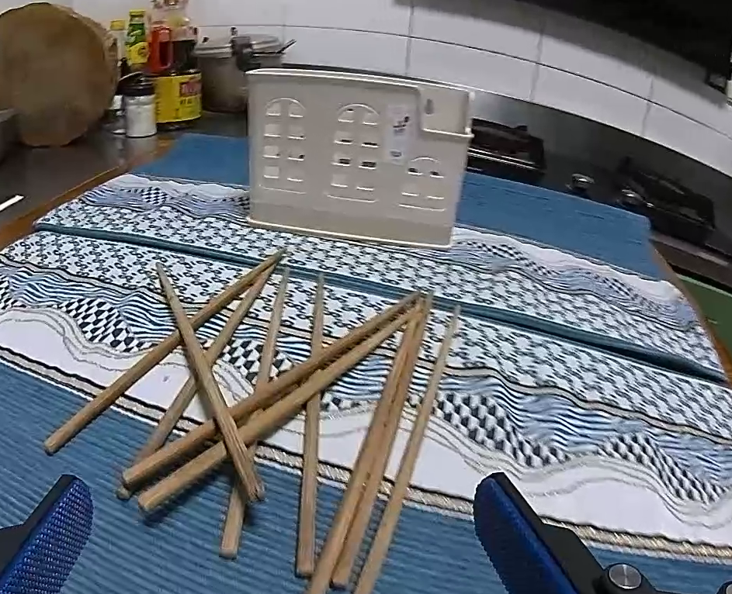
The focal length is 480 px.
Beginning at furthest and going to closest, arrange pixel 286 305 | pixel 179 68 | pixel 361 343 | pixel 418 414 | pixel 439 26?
pixel 439 26
pixel 179 68
pixel 286 305
pixel 361 343
pixel 418 414

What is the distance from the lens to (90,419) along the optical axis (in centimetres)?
21.2

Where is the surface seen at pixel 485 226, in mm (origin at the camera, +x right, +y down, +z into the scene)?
(131, -77, 508)

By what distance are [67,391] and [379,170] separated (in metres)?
0.296

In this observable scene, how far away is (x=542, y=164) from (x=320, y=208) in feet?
2.146

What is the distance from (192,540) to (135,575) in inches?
1.14

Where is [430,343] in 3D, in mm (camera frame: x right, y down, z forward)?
(43, 30, 313)

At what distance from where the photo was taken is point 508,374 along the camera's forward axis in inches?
11.72

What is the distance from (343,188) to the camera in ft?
1.343

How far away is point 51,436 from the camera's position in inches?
7.58

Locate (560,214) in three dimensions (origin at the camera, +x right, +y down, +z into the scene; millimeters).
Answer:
(247, -106, 560)

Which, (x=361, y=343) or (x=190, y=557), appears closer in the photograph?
(x=190, y=557)

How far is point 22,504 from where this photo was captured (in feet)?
0.528

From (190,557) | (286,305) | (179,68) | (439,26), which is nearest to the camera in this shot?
(190,557)

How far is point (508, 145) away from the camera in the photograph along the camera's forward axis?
36.00 inches

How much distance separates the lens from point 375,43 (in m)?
1.116

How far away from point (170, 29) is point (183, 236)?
26.43 inches

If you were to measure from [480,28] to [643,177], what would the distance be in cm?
52.5

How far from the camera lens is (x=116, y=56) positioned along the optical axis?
0.699 metres

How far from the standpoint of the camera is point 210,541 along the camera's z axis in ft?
0.560

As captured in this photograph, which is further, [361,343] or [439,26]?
[439,26]

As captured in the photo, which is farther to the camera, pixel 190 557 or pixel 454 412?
pixel 454 412

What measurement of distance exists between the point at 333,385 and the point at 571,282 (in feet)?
0.881
